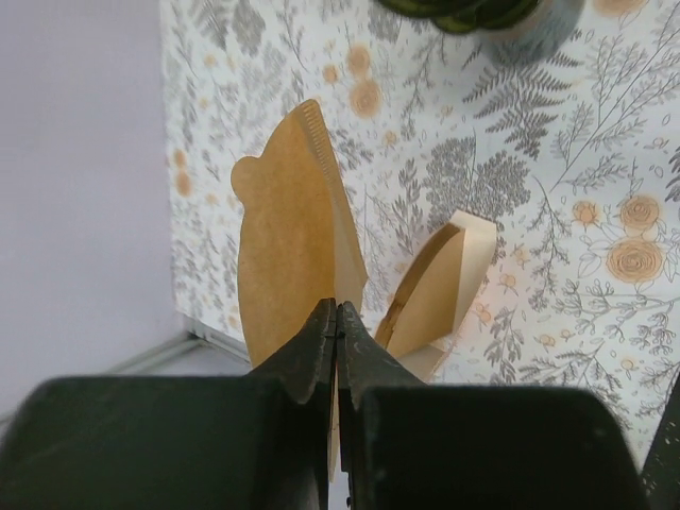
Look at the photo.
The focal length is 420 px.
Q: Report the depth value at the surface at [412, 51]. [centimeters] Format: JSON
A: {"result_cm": 41.3}
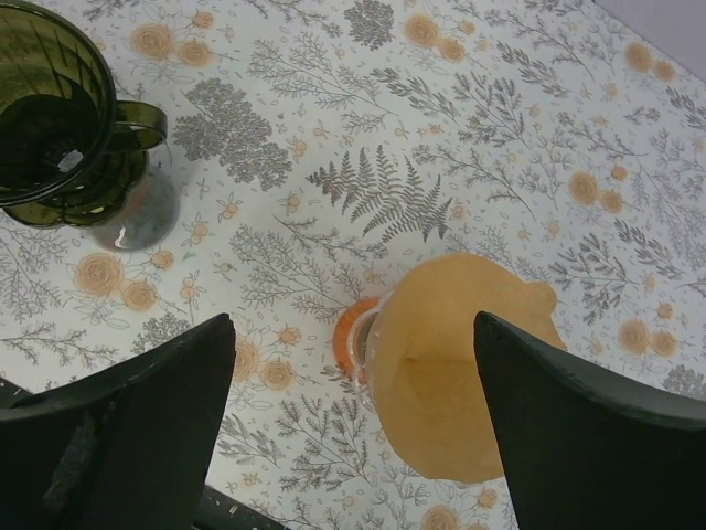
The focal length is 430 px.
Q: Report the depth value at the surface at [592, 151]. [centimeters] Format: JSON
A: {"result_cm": 51.6}
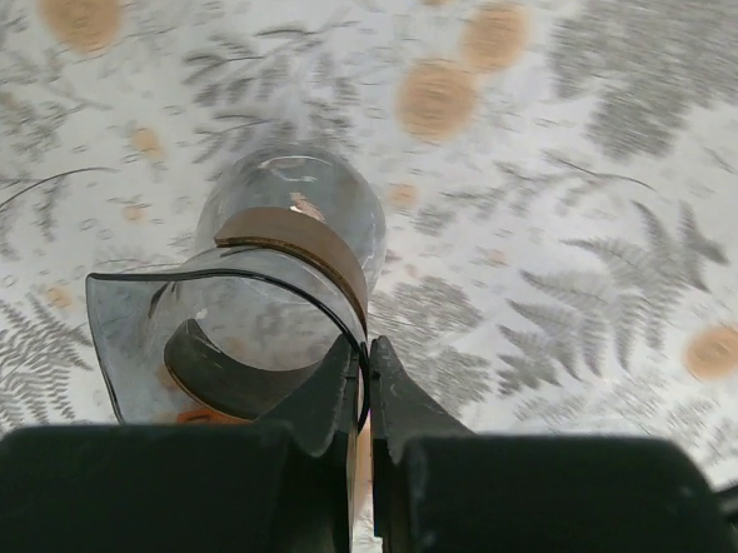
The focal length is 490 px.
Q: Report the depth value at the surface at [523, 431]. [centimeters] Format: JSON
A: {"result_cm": 33.0}
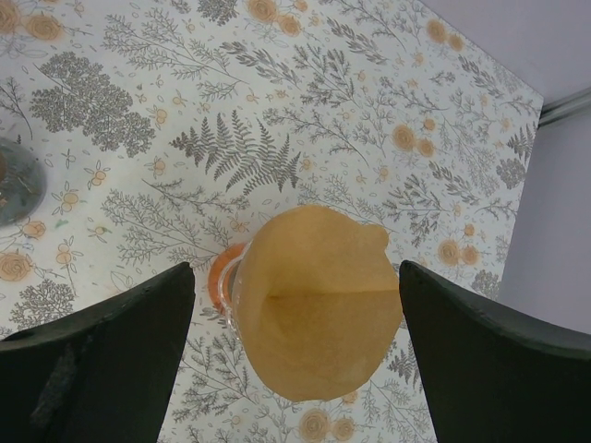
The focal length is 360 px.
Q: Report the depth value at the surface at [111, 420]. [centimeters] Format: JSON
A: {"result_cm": 8.4}
